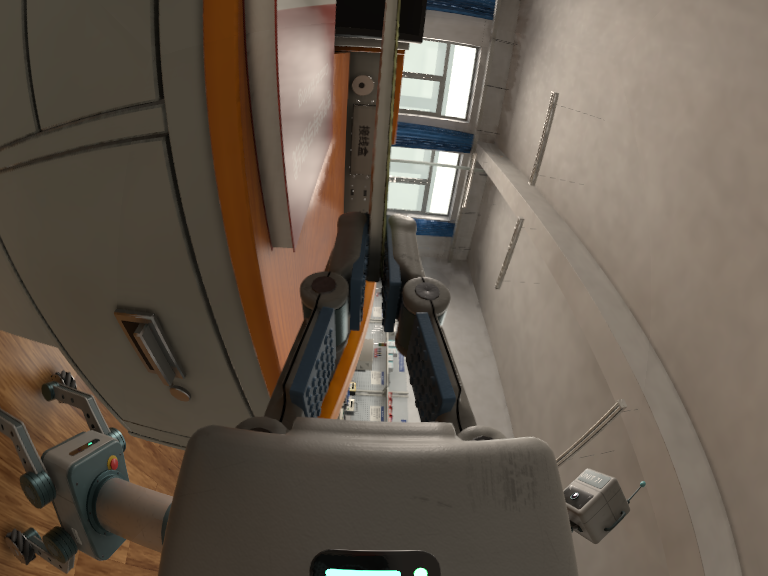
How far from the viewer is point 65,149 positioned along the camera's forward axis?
131mm

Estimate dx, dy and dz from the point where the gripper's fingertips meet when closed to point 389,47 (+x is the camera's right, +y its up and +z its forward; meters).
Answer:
(0.006, 0.085, -0.021)

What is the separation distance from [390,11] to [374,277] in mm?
115

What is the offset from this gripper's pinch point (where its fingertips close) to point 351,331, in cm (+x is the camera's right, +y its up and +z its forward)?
(-5.1, -8.5, 42.9)

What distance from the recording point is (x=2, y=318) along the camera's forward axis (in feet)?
1.068

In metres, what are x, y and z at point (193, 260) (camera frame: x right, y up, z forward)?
(-0.120, 0.017, 0.191)

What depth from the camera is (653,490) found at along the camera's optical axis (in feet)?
5.611

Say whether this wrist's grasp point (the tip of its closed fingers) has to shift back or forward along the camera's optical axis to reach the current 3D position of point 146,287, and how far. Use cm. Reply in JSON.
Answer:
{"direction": "forward", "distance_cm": 6.7}

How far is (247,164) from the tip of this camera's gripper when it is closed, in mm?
82

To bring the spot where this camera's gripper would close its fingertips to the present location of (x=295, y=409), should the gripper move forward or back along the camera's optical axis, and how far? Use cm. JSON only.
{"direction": "back", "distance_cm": 5.8}

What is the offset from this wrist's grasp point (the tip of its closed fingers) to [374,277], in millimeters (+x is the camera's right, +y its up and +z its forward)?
(0, -8, -6)

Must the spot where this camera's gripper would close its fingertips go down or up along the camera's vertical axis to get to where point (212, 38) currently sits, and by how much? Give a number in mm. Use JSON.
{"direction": "up", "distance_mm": 96}

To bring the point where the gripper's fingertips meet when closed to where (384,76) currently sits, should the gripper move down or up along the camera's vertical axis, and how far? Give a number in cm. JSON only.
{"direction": "up", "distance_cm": 7.1}

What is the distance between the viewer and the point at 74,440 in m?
0.570

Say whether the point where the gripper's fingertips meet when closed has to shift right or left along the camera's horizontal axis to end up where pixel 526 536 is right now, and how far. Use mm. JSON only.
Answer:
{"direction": "right", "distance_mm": 27}

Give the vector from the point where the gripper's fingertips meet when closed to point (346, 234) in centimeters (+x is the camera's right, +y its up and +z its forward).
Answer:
(-1.0, 0.7, -1.1)

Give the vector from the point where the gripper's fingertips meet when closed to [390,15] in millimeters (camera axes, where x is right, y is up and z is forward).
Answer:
(6, 103, -24)

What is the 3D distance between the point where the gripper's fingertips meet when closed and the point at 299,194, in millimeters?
101
